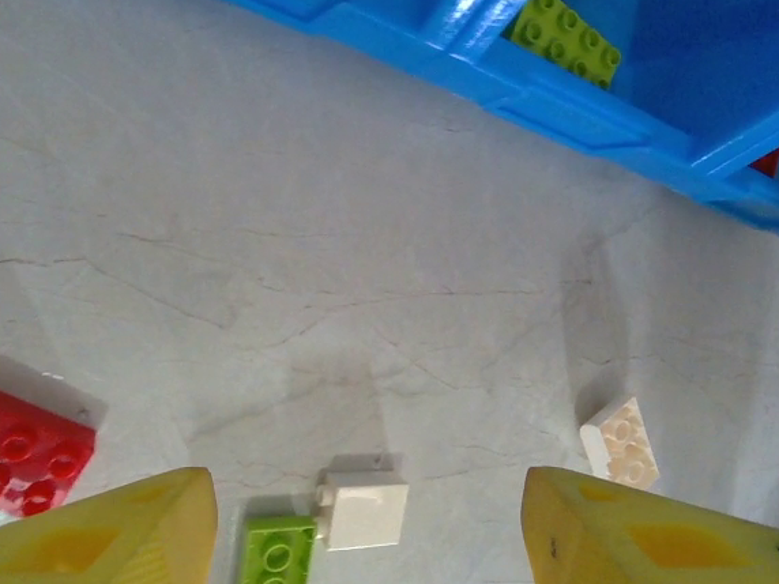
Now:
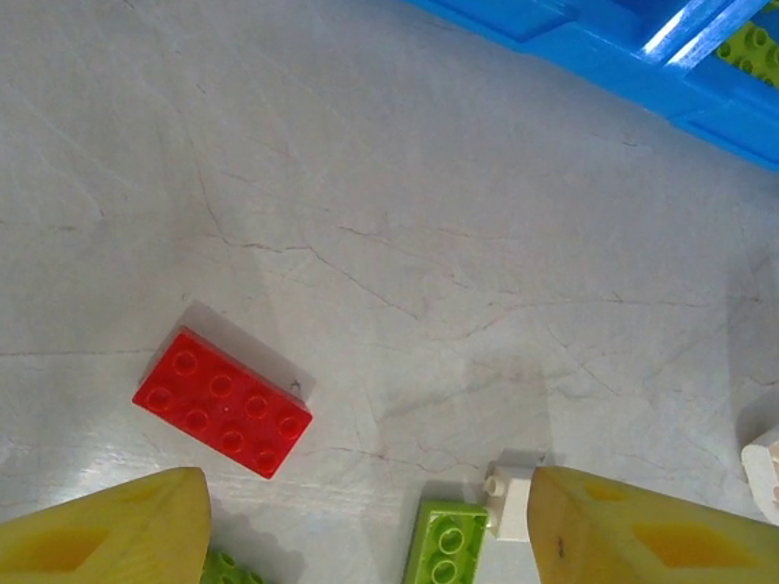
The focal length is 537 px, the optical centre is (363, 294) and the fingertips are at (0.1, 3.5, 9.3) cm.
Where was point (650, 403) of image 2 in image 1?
[488, 393]
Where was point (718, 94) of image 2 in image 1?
[514, 81]
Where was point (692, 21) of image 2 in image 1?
[470, 1]
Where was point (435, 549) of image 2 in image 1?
[261, 568]
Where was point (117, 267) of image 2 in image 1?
out of view
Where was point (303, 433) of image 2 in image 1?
[87, 468]
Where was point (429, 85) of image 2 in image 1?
[216, 69]
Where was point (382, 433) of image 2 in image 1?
[193, 454]
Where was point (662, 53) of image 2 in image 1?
[447, 37]
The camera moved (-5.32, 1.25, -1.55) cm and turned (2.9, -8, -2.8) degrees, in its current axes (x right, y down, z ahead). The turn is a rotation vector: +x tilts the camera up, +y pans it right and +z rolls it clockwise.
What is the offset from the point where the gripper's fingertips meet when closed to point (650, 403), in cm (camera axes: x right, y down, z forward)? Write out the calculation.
Match in image 1: (488, 393)
Lens distortion: small
With the camera's turn undone = (488, 393) rotated by (-2.9, 8, 2.8) degrees = (566, 435)
Disparity in x = 566 - 650 = -84 px
Pixels from centre = 566 - 363 = 203 px
Depth = (focal length * move right - pixels from centre * move ahead) / disparity = (537 * (-5.32) - 203 * (-1.55)) / (-84) = (-2856.84 - (-314.65)) / (-84) = -2542.19 / (-84) = 30.3 cm
Right of the camera ~ 16.4 cm
Down from the camera ~ 6.2 cm
From the fingertips = (right, down, depth) - fingertips = (16.4, 6.2, 30.3) - (0.1, 3.5, 9.3) = (16.3, 2.7, 21.0) cm
Would closing now pinch that exact spot? no
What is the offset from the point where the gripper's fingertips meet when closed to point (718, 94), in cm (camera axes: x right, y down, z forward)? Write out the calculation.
Match in image 1: (514, 81)
Lens distortion: small
With the camera's turn undone = (514, 81) rotated by (-2.9, 8, 2.8) degrees = (605, 111)
Disparity in x = 605 - 718 = -113 px
Pixels from centre = 605 - 363 = 242 px
Depth = (focal length * move right - pixels from centre * move ahead) / disparity = (537 * (-5.32) - 242 * (-1.55)) / (-113) = (-2856.84 - (-375.1)) / (-113) = -2481.74 / (-113) = 22.0 cm
Right of the camera ~ 14.8 cm
Down from the camera ~ -8.3 cm
From the fingertips = (right, down, depth) - fingertips = (14.8, -8.3, 22.0) - (0.1, 3.5, 9.3) = (14.7, -11.8, 12.7) cm
Would closing now pinch that exact spot? no
